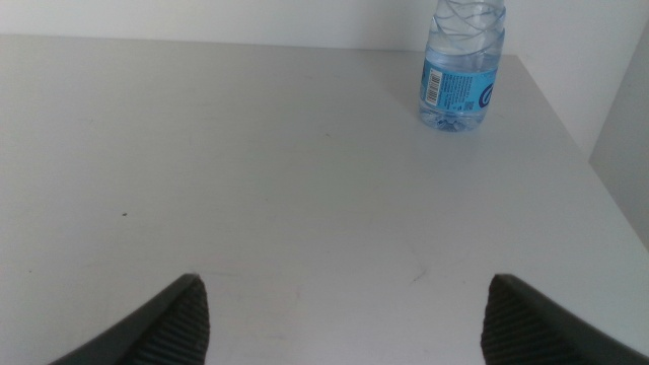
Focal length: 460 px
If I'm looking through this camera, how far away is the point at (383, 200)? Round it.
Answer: about 36 cm
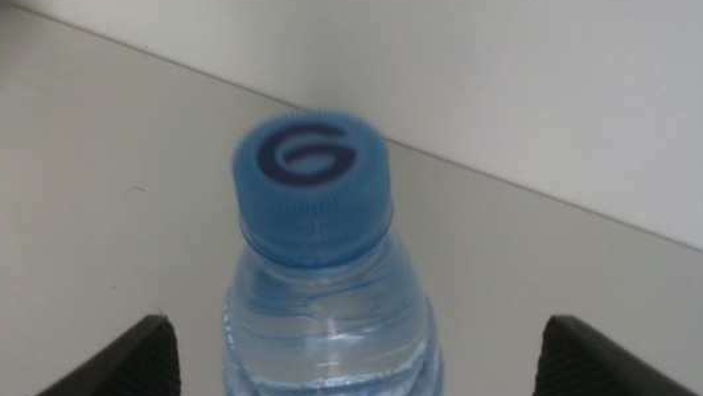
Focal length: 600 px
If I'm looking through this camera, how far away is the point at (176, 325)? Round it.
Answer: about 30 cm
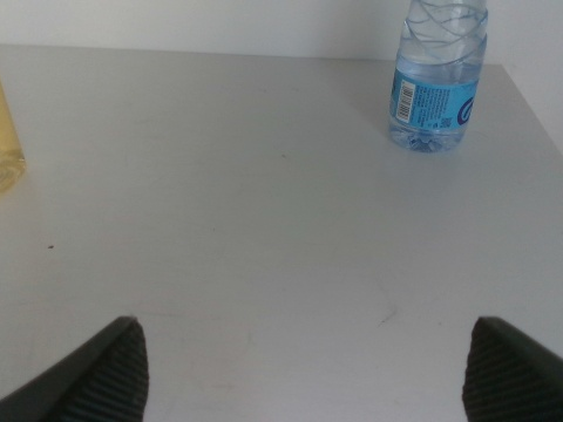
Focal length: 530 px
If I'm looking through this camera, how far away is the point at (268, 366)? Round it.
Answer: about 27 cm
